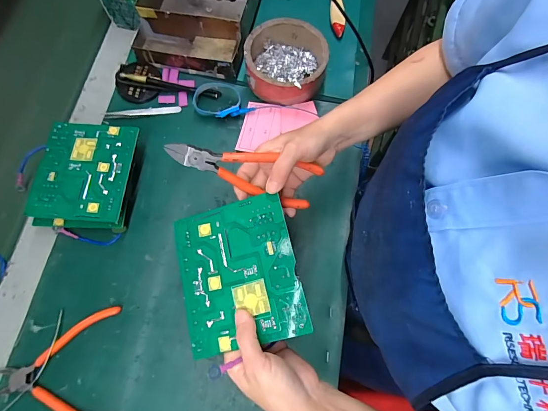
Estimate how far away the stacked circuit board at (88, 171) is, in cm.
43.8
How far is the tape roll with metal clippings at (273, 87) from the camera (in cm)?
49.7
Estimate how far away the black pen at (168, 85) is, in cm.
50.0
